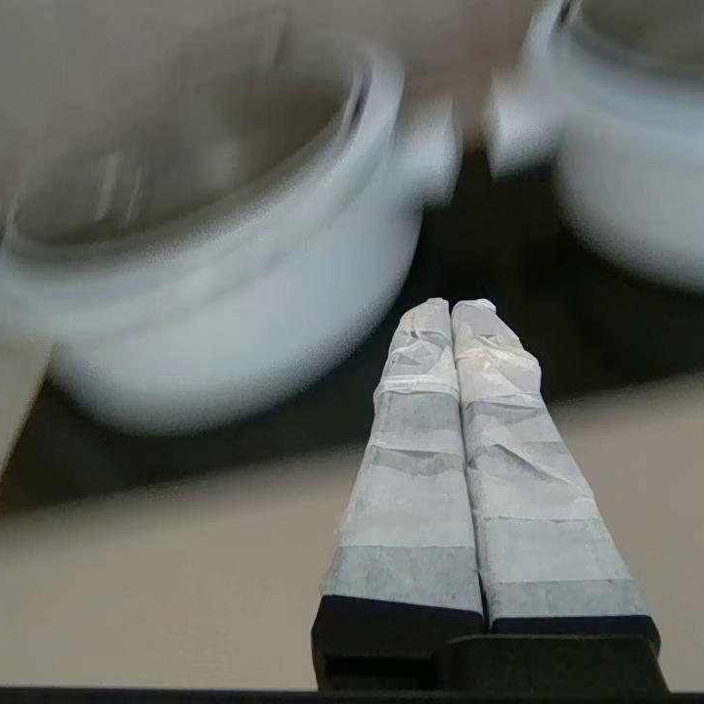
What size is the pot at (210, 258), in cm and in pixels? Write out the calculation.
Actual size: about 30.0 cm
Edge pixels: (56, 344), (453, 125)
Size in the image = sqrt((453 - 56)^2 + (344 - 125)^2) = 453 px
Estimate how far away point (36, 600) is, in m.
0.391
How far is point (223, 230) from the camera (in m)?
0.367
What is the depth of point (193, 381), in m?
0.421
